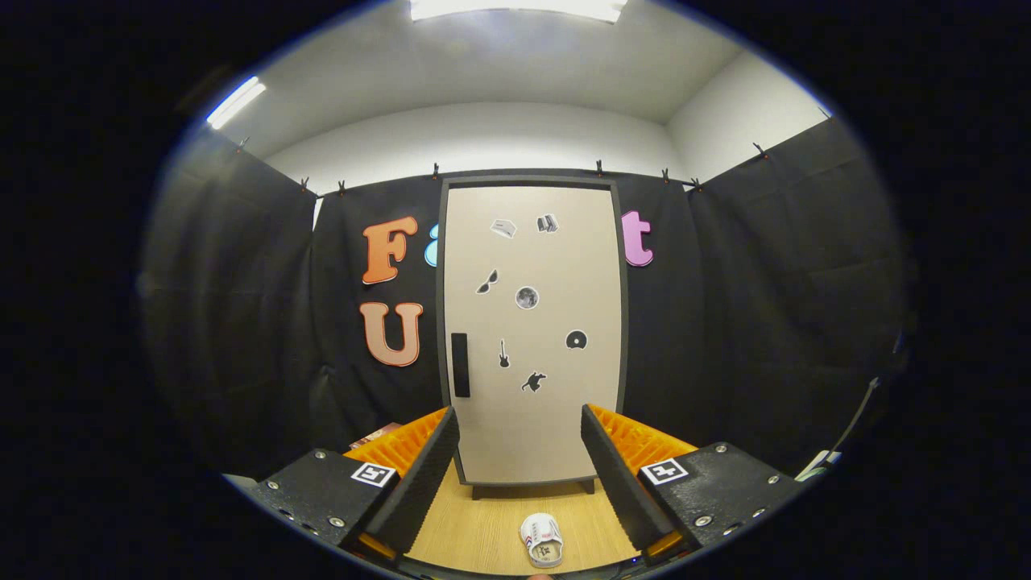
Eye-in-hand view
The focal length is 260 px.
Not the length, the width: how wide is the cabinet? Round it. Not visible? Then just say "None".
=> 0.37m
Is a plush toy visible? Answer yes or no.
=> no
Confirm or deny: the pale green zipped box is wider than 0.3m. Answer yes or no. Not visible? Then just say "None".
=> None
